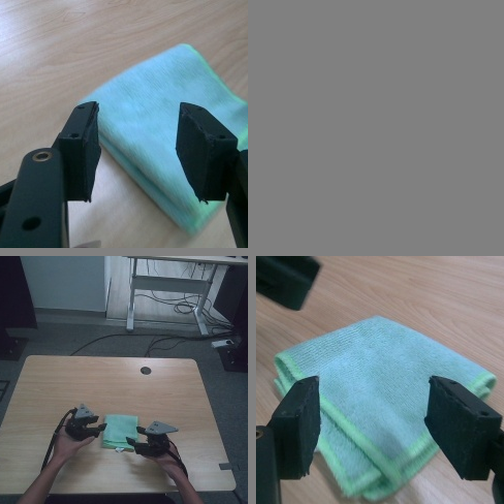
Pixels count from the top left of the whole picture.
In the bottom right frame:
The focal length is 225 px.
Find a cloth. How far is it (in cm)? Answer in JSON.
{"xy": [379, 390], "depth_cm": 16.0}
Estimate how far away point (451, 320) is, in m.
0.242
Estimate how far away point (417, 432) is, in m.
0.138
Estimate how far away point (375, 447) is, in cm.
13.1
